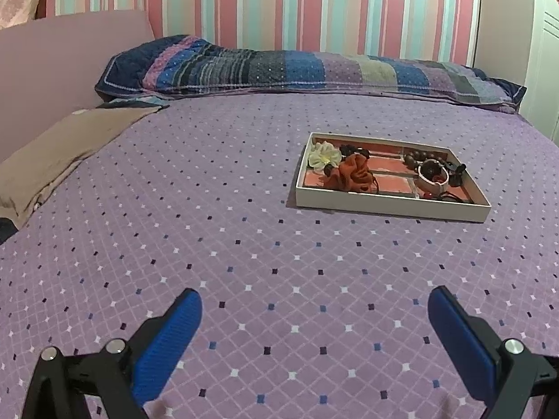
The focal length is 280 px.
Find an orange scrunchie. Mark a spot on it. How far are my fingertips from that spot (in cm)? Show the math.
Where the fingertips would meet: pixel (312, 279), depth ≈ 13.1 cm
Orange scrunchie: pixel (351, 177), depth ≈ 41.2 cm
Ahead = object depth − fingertip depth = 41.2 − 13.1 = 28.1 cm
Right of the fingertips ≈ 5.8 cm
Down from the fingertips ≈ -8.0 cm
Distance = √(ahead² + right² + down²) = √(28.1² + 5.8² + (-8.0)²) = 29.8 cm
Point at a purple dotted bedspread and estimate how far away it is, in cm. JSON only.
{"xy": [316, 379], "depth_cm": 21.1}
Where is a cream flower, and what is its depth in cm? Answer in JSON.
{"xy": [324, 155], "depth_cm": 52.4}
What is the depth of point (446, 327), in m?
0.091
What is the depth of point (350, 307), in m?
0.278
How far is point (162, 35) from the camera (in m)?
1.397
